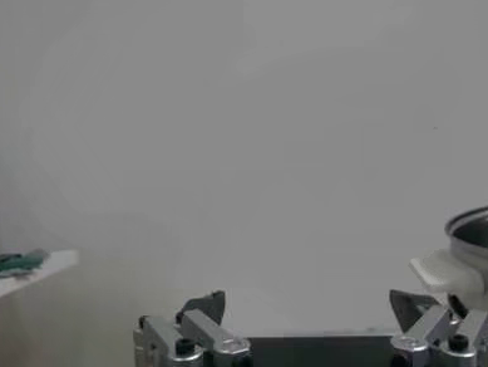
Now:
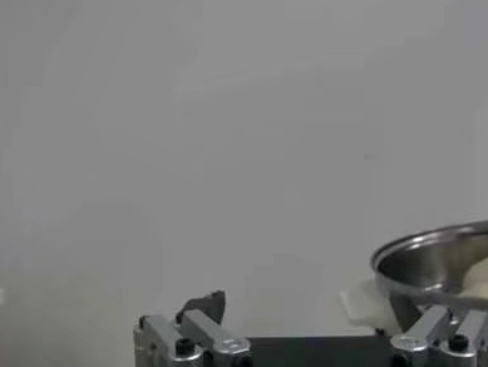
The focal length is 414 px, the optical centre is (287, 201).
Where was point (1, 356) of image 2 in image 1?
[75, 314]
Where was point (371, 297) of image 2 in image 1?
[450, 264]
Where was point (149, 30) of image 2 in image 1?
out of view
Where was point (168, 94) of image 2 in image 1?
[232, 64]
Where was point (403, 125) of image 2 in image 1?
[476, 93]
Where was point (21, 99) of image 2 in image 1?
[93, 70]
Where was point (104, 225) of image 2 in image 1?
[169, 193]
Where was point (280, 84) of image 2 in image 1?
[345, 52]
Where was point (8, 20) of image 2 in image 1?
out of view
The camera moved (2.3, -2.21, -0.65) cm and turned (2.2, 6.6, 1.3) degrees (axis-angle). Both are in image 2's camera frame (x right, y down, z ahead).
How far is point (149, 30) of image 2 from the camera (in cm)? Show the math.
Match in image 1: out of view, so can't triangulate
Depth by eye ≈ 66.3 cm
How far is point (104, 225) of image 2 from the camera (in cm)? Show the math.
Match in image 1: (169, 193)
Lens distortion: small
With the camera's turn undone = (169, 193) rotated by (-2.2, -6.6, -1.3) degrees = (115, 212)
Shift in y = 212 − 225 = -13 px
Pixels from centre = 212 − 201 = 11 px
Depth = (focal length × move down − pixels from centre × move ahead) / shift = (414 × (-2.21) − 11 × (-0.65)) / (-13) = (-914.94 − (-7.15)) / (-13) = -907.79 / (-13) = 69.8 cm
